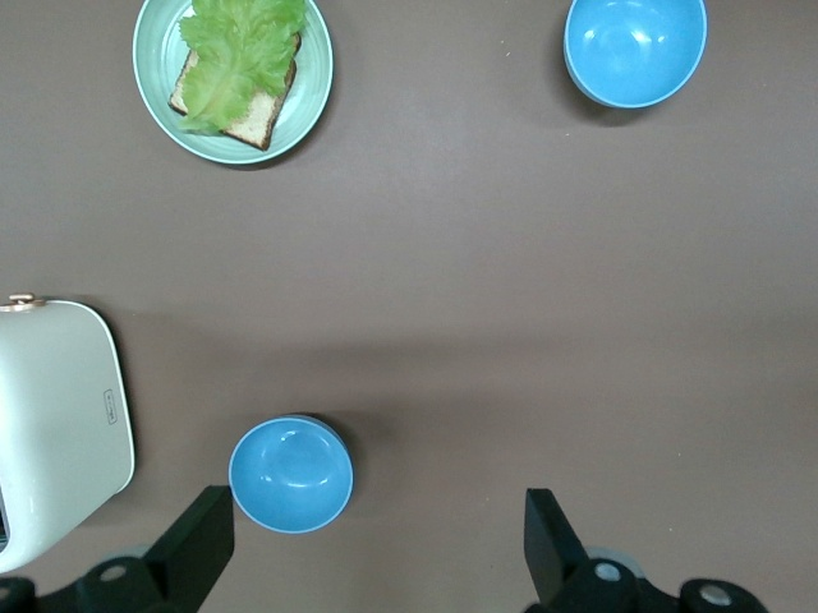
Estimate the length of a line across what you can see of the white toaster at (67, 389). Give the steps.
Physical span ~ 23.5 cm
Edges: (67, 302), (67, 533)
Span in pixels = 533 - 302 = 231 px
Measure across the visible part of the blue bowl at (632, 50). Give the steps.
Physical span ~ 12.9 cm
Edges: (565, 54), (702, 54)
Span in pixels = 702 - 565 = 137 px
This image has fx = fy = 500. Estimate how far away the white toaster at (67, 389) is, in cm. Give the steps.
Depth = focal length * physical span / span in pixels = 500 * 23.5 / 231 = 50.9 cm
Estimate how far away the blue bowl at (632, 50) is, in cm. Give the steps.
Depth = focal length * physical span / span in pixels = 500 * 12.9 / 137 = 47.1 cm
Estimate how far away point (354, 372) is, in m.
0.577
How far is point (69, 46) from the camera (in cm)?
51.3
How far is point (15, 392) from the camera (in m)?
0.412
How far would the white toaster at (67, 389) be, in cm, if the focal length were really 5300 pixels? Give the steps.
Depth = focal length * physical span / span in pixels = 5300 * 23.5 / 231 = 539.2 cm
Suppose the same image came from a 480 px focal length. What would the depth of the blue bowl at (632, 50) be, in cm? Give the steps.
Depth = focal length * physical span / span in pixels = 480 * 12.9 / 137 = 45.2 cm
